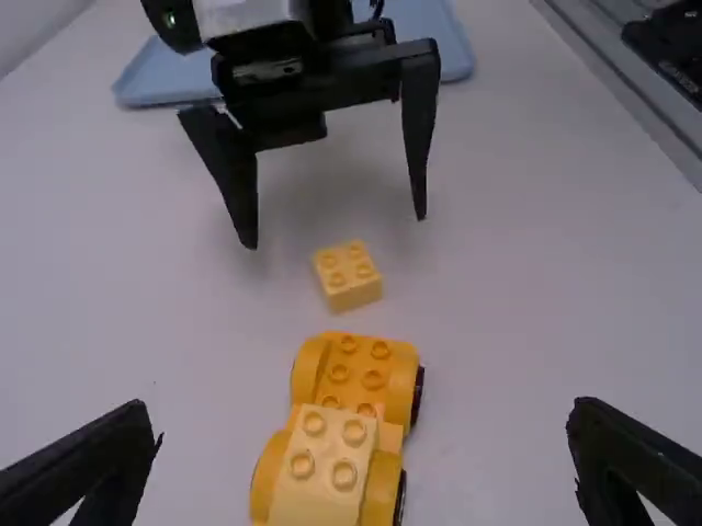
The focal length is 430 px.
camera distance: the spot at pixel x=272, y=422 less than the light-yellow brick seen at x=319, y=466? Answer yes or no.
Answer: no
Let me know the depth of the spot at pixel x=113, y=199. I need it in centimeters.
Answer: approximately 34.0 cm
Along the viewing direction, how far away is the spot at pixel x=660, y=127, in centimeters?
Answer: approximately 34.5 cm
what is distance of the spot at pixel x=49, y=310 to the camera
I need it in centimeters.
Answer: approximately 26.7 cm
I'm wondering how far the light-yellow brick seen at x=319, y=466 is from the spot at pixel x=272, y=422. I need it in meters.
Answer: approximately 0.059 m
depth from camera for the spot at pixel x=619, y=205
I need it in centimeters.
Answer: approximately 29.8 cm
